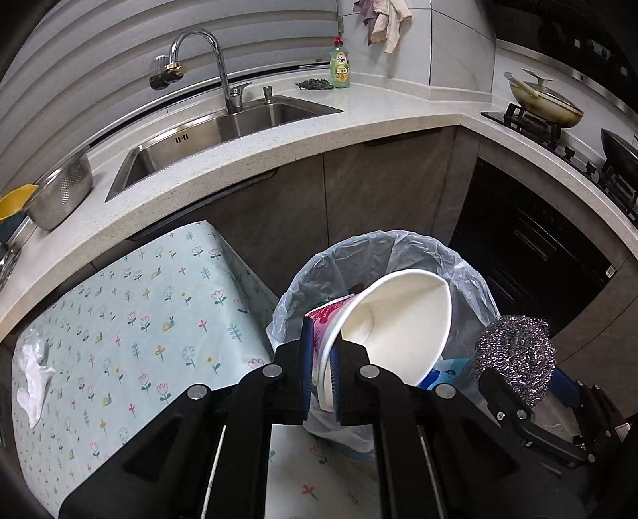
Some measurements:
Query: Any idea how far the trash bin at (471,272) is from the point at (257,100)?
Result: about 87.2 centimetres
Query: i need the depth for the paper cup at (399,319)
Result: about 14.0 centimetres
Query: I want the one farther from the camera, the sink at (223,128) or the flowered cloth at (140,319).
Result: the sink
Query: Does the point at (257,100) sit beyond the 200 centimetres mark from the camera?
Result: no
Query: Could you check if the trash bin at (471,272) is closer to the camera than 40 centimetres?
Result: yes
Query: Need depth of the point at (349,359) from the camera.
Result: about 8.9 centimetres
